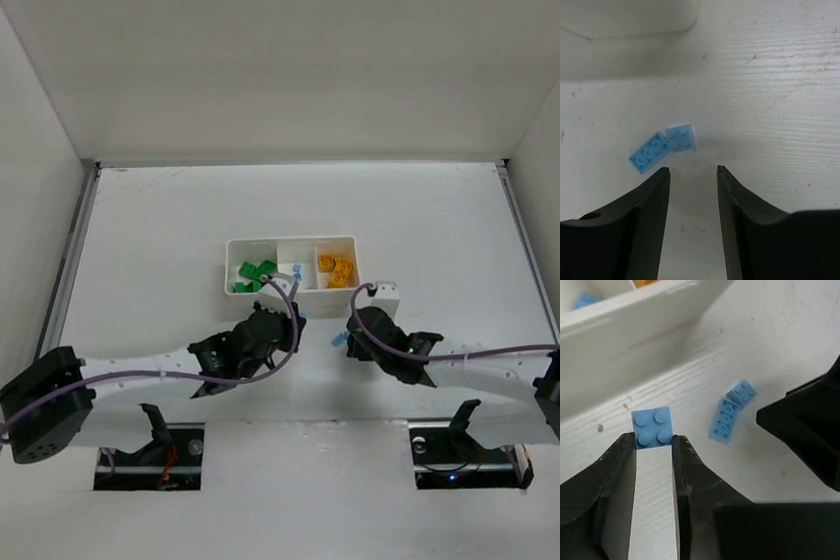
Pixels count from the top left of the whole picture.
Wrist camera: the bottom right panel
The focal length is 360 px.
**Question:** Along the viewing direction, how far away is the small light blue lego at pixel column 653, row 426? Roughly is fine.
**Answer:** Estimated at 0.15 metres.

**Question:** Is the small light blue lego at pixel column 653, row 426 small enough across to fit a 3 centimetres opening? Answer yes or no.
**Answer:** Yes

